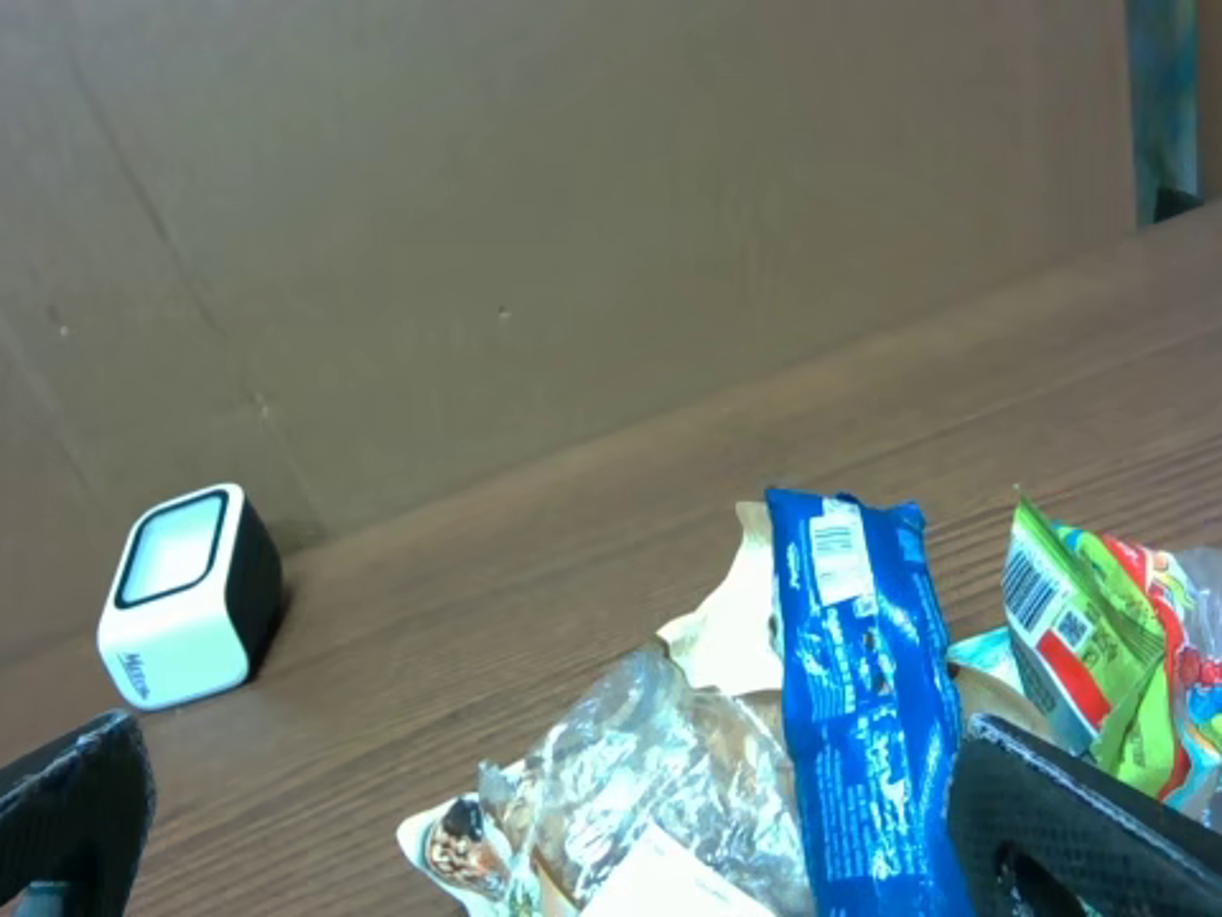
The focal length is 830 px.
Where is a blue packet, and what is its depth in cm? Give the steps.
Pixel: (871, 701)
Edges: (782, 708), (955, 695)
Size in pixels = sqrt((955 - 782)^2 + (708 - 695)^2) = 173 px
Real size: about 5.1 cm
Distance from the camera = focal length * real size / size in pixels = 830 * 5.1 / 173 = 24.5 cm
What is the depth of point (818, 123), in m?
0.578
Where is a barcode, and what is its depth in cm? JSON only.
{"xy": [1029, 587], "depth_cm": 26.5}
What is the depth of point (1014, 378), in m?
0.500
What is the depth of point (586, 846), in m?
0.262
